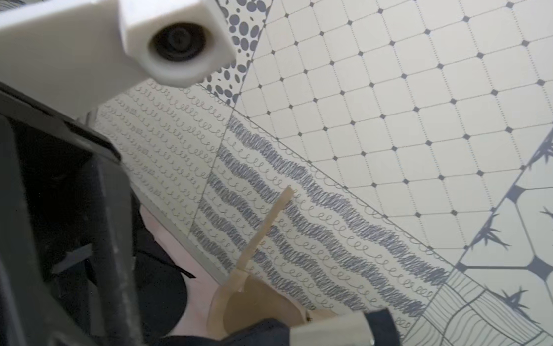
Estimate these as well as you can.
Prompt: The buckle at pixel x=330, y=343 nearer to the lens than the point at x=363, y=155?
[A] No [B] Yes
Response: [B]

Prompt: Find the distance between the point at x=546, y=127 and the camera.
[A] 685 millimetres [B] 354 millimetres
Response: [B]

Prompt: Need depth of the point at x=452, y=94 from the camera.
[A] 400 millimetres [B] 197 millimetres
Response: [A]

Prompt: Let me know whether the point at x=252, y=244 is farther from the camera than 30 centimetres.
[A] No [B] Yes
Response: [B]

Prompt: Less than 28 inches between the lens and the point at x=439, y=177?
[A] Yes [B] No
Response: [A]

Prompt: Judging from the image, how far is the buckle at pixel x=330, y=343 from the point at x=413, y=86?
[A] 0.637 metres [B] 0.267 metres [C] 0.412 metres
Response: [C]

